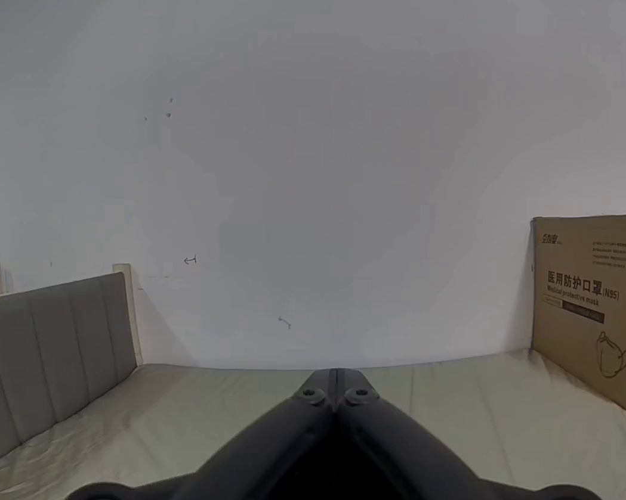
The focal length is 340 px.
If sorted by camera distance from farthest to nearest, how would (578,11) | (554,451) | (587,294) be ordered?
(578,11) > (587,294) > (554,451)

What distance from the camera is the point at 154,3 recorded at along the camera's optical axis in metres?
1.102

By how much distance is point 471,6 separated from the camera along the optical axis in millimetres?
1020

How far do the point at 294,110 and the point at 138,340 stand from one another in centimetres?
104.0

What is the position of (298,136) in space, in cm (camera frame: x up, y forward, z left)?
(38.7, 110.5, 5.2)

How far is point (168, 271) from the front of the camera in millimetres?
1166

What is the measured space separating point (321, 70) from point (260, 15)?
0.351 m

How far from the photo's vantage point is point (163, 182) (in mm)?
1146

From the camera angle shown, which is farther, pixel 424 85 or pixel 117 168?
pixel 117 168

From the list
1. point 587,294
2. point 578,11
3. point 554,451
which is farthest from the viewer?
point 578,11

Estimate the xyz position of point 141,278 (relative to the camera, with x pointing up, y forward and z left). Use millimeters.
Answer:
(-113, 1174, 648)

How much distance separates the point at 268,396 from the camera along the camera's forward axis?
938 mm

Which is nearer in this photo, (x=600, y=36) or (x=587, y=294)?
(x=587, y=294)

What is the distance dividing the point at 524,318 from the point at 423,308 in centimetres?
41.7

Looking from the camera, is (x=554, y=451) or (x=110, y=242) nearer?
(x=554, y=451)

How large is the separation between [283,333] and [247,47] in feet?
3.441

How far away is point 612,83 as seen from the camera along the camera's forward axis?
98.6 centimetres

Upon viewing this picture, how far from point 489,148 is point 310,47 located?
0.750 metres

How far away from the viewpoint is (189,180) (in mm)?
1139

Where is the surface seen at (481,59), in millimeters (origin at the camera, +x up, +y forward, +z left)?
(722, 1038, -635)

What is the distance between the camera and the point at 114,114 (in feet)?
3.748

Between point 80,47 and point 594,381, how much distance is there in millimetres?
2337

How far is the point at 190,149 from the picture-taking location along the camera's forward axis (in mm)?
1132
